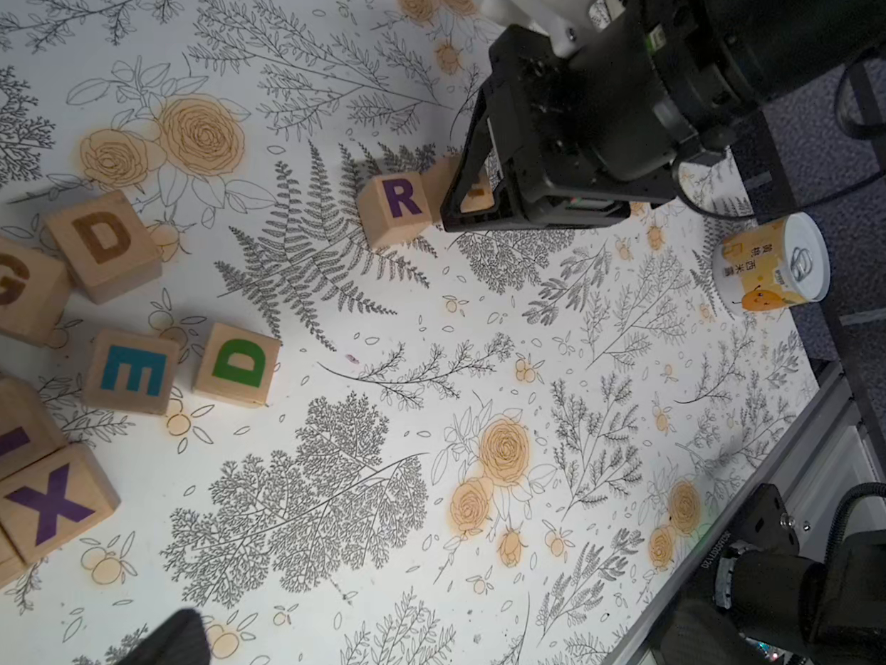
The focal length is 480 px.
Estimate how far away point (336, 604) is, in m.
0.25
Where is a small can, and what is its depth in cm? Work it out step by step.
Location: (771, 263)
Edge pixels: (757, 227), (784, 307)
Size in pixels = sqrt((784 - 757)^2 + (307 - 227)^2) = 84 px
Actual size ≈ 6.9 cm
Distance = focal length * actual size / size in pixels = 480 * 6.9 / 84 = 39.4 cm
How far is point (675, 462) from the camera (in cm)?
38.7
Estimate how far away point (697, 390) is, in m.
0.41
